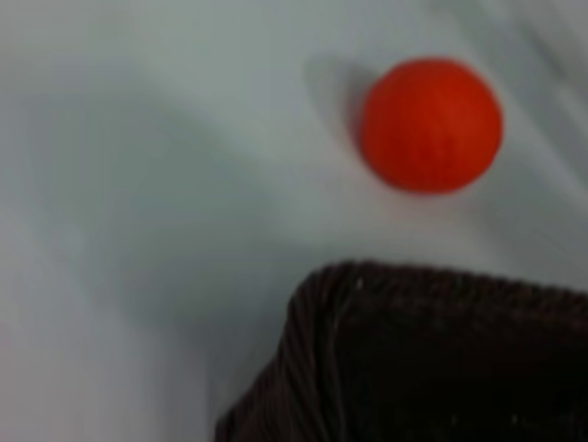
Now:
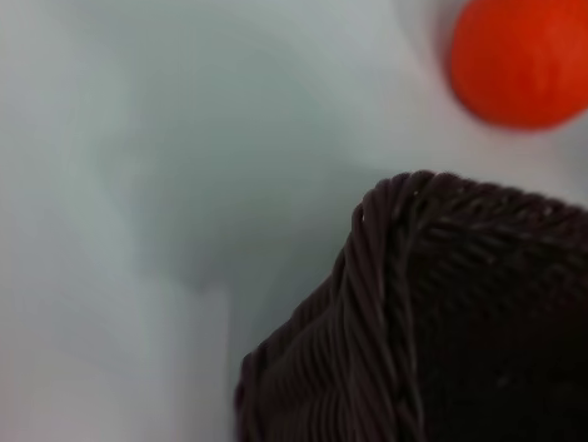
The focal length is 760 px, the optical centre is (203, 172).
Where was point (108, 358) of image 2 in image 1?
[75, 412]
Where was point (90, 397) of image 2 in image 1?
out of view
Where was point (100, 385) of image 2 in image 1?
[69, 437]
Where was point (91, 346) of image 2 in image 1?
[59, 401]
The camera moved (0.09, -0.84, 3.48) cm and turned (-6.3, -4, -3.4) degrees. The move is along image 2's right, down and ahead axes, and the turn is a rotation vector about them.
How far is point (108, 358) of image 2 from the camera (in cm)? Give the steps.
In image 1: (75, 412)
Lens distortion: small
Without the rotation = (75, 412) rotated by (6.3, 4, 3.4) degrees = (121, 315)
Disparity in y = 315 − 358 = -43 px
Pixels from centre = 315 − 172 = 143 px
Depth = (focal length × move down − pixels from centre × move ahead) / disparity = (760 × (-0.84) − 143 × 3.48) / (-43) = (-638.4 − 497.64) / (-43) = -1136.04 / (-43) = 26.4 cm
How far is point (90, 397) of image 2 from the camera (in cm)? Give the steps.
In image 1: out of view, so can't triangulate
Depth by eye ≈ 25.1 cm
